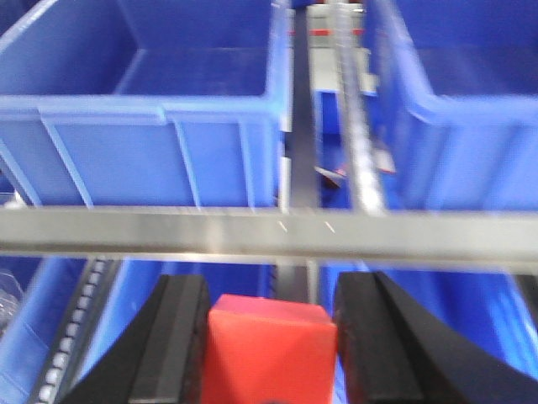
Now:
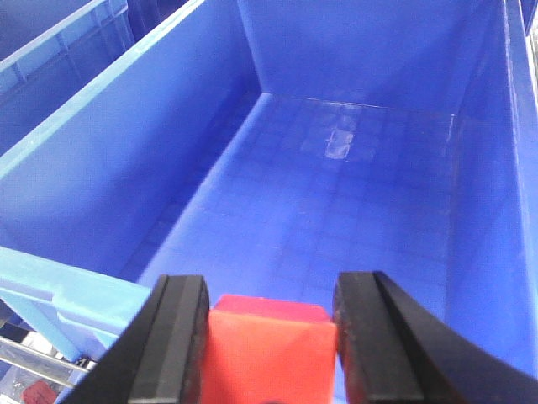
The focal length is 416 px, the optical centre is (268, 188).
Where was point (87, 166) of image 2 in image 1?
[22, 77]
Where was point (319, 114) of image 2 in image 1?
[184, 58]
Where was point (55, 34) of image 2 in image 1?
out of view
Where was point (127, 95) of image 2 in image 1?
[40, 33]
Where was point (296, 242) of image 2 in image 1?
hidden
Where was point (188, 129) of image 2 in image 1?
[85, 68]
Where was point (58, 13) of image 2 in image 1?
out of view
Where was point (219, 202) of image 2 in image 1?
hidden
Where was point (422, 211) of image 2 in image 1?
hidden
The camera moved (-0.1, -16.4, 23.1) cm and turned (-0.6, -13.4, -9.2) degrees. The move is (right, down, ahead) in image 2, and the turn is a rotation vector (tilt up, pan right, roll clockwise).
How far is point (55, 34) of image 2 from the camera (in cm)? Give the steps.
Match in image 1: out of view, so can't triangulate
Depth by eye ≈ 45.9 cm
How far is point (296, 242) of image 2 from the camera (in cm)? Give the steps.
Match in image 1: hidden, so can't triangulate
Depth by eye ≈ 43.3 cm
